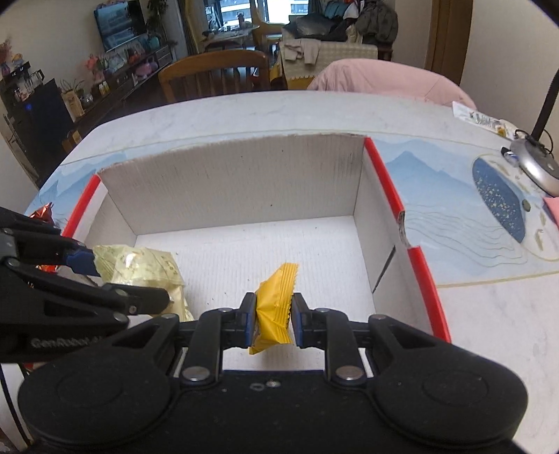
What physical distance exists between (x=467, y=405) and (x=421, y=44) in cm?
224.0

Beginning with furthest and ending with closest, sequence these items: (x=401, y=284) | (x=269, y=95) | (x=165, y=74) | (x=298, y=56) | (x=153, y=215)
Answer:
(x=298, y=56) > (x=165, y=74) > (x=269, y=95) > (x=153, y=215) > (x=401, y=284)

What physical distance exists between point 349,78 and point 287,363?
726 mm

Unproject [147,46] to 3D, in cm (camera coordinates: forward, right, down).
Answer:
(291.5, -200.2, -303.2)

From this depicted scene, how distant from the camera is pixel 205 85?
0.904 m

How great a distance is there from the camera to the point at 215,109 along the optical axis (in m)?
0.497

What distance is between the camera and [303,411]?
45 millimetres

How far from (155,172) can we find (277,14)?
484.4 cm

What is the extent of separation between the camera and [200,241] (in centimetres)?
28.9

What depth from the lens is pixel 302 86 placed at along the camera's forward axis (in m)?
1.661

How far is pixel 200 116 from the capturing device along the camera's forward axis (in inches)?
19.19

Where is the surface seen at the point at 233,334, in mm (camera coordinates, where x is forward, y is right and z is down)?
(93, -16, 36)

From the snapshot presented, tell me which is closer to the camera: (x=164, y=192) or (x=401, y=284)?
(x=401, y=284)

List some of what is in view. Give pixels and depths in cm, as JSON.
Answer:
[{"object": "pale packet", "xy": [147, 269], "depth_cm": 15.6}, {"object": "pink cushion", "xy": [381, 80], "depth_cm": 57.9}, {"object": "small yellow snack packet", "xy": [276, 307], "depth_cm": 13.9}, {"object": "open cardboard box", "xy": [245, 175], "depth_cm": 24.4}, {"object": "wooden chair", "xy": [217, 73], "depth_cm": 90.3}]

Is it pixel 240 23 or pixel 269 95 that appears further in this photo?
pixel 240 23

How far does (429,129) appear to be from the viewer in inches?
15.96

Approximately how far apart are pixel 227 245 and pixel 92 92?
3234mm

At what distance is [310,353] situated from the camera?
20.6 centimetres
